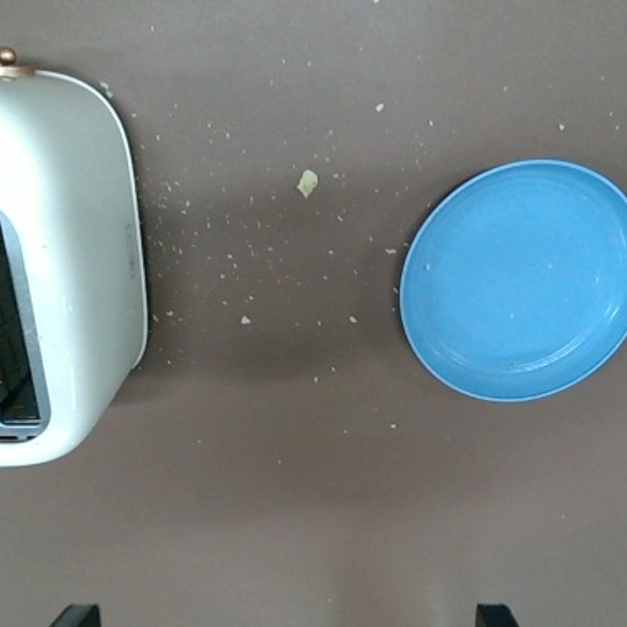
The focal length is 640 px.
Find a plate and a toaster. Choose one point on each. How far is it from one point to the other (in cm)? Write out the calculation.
Plate: at (525, 272), depth ≈ 51.4 cm
Toaster: at (5, 155), depth ≈ 31.8 cm
Gap in the image plane ≈ 32.2 cm
Depth gap = 51.4 − 31.8 = 19.6 cm
Total distance = √(gap in the image plane² + depth gap²) = √(32.2² + 19.6²) = 37.7 cm
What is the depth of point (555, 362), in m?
0.544
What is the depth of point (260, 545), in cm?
63.2
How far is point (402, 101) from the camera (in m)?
0.459
